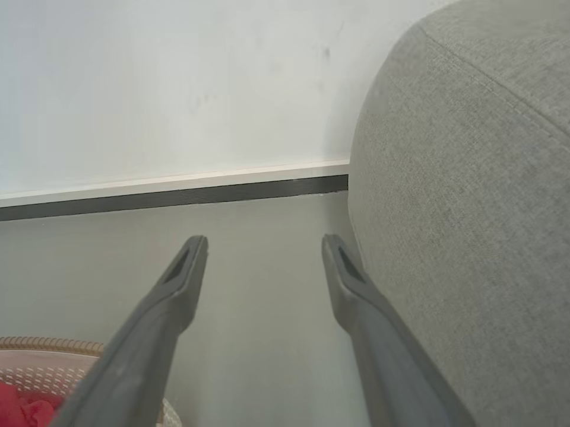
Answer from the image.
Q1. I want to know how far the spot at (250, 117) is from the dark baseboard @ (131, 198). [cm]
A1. 30.5 centimeters

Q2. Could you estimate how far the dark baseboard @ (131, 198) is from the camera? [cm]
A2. 57.5 centimeters

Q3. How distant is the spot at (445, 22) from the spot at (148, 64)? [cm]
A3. 36.4 centimeters

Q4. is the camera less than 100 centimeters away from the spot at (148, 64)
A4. Yep

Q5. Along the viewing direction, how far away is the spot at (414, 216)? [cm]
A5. 19.7 centimeters

